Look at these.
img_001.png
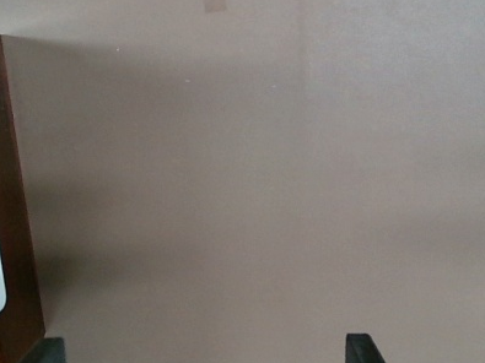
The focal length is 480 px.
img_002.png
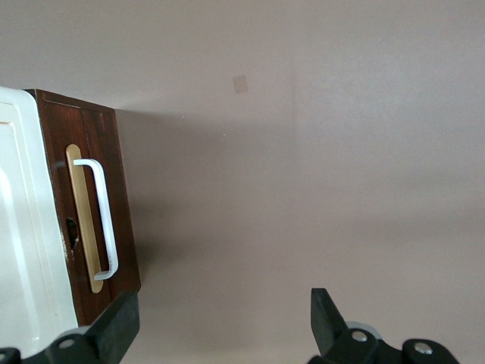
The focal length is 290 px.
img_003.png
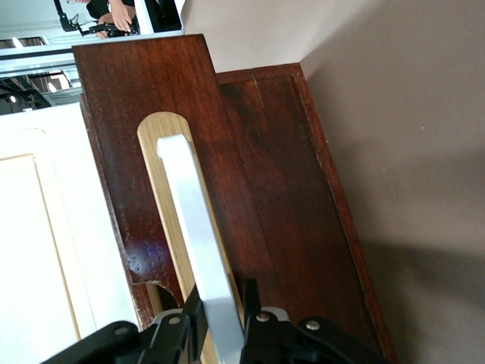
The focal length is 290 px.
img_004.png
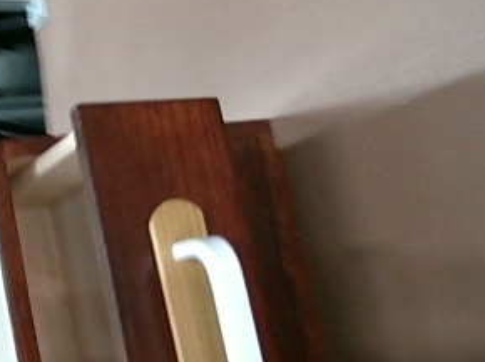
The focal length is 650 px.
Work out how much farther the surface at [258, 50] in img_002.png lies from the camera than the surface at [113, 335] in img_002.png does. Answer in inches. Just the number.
15.7

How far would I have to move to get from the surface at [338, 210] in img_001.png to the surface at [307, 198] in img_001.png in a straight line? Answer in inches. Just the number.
1.6

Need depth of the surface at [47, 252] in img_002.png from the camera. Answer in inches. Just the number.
12.8

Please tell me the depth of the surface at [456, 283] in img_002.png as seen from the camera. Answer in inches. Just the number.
23.3

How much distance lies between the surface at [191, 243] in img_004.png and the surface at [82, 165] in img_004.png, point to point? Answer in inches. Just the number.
2.3

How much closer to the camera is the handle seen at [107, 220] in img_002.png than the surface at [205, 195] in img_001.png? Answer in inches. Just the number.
5.8

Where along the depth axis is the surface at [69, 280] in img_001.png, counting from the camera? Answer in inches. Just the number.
22.1

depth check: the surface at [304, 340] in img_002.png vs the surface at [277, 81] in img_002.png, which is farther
surface at [304, 340] in img_002.png

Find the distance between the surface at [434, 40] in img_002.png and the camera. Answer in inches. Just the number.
20.3

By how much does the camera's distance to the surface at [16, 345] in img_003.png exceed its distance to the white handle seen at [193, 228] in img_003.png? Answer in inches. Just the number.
2.9

